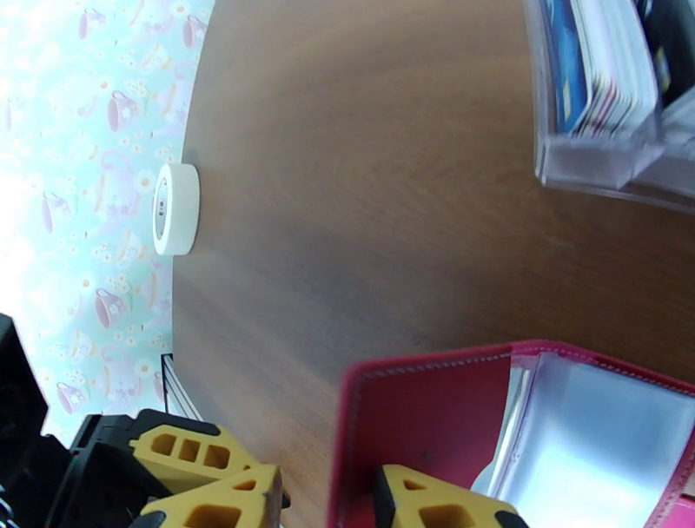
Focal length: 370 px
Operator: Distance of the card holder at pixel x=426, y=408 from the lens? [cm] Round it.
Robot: 9cm
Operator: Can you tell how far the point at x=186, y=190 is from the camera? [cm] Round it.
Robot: 38cm
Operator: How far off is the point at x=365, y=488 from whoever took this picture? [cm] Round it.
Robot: 9cm
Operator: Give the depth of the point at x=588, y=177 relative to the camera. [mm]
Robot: 101mm
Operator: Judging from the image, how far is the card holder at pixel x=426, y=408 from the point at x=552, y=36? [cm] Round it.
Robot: 14cm
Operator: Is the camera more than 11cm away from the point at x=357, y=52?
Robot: yes
